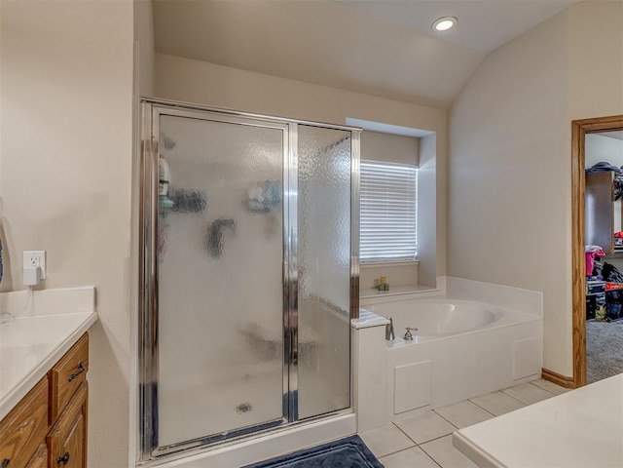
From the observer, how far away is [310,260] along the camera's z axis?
1.88 metres

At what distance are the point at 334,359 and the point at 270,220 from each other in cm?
96

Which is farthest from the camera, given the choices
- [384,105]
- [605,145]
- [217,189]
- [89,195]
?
[605,145]

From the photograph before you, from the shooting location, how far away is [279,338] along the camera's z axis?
1.81 meters

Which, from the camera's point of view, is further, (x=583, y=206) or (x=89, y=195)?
(x=583, y=206)

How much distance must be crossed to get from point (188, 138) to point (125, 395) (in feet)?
4.07

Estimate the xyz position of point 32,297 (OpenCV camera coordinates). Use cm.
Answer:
(-114, 26, 127)

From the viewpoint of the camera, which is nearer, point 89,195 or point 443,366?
point 89,195

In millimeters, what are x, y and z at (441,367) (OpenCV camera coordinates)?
(935, 956, 2221)

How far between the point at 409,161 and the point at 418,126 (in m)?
0.44

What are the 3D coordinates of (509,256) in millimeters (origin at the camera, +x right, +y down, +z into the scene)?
(1850, 214, 2881)

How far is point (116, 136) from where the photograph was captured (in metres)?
1.36

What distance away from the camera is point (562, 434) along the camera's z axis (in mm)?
572

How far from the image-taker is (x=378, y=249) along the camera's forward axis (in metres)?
3.62

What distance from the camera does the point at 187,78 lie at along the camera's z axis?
247 cm

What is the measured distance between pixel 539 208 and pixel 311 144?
2.12m

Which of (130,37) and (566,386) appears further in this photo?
(566,386)

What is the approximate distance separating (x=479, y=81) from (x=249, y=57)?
2.31 metres

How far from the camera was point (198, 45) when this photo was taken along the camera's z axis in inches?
93.7

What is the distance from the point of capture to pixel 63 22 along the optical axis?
1.31m

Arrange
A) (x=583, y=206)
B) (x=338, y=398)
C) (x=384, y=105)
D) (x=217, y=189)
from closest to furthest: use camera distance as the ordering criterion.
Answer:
(x=217, y=189), (x=338, y=398), (x=583, y=206), (x=384, y=105)

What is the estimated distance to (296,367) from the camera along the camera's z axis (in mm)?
1855

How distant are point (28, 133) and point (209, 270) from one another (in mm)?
952
